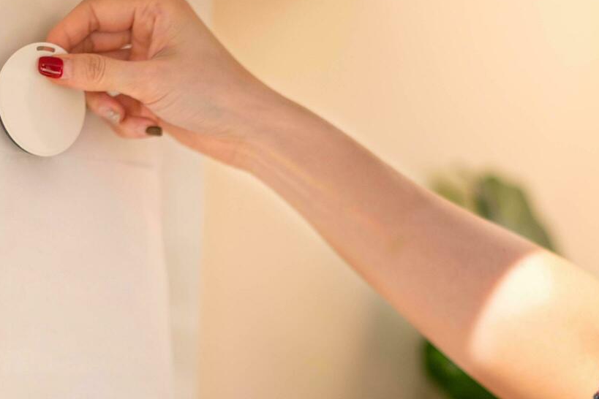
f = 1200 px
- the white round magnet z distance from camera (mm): 645
